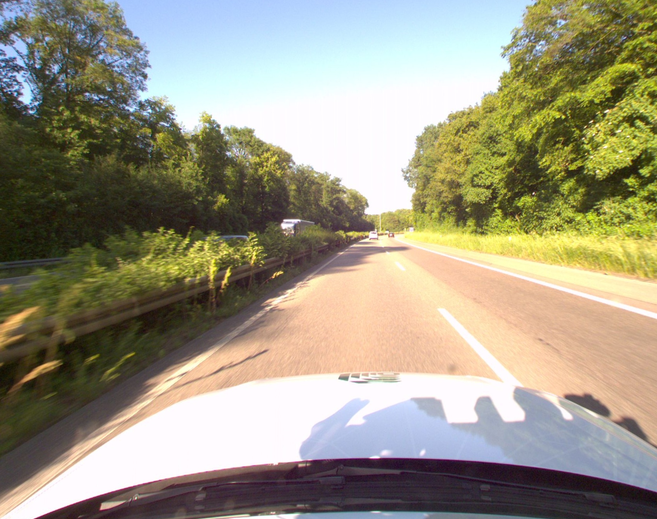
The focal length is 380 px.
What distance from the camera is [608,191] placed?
1902 cm

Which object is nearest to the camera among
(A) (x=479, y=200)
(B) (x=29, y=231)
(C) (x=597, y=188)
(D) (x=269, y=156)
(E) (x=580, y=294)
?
(E) (x=580, y=294)

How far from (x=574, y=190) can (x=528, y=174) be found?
5004 mm

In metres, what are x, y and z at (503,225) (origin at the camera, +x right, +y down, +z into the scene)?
(15.20, -2.87, 30.97)

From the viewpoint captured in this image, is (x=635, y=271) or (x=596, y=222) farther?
(x=596, y=222)

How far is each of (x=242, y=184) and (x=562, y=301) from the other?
221ft

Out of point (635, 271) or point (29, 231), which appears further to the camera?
point (29, 231)

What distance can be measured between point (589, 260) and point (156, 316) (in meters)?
14.3

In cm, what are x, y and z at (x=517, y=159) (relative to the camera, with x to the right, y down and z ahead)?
(1365, -710, 2548)

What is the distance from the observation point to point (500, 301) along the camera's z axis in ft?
25.7

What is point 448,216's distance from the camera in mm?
54945

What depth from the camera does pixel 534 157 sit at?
24756 mm

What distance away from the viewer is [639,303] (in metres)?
7.06

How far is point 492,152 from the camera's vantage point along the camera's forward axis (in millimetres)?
29710

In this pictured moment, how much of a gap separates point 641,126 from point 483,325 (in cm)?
1586

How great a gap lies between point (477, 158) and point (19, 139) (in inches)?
1341

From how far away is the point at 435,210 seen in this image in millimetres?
66466

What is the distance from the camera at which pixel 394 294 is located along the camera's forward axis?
30.3 feet

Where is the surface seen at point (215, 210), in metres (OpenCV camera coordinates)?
(-14.83, -6.50, 51.18)

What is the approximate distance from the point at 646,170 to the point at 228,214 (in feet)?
151

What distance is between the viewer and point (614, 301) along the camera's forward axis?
7427 millimetres

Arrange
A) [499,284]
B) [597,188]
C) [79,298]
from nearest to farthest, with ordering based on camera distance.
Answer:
[79,298] → [499,284] → [597,188]

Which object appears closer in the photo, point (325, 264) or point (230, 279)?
point (230, 279)
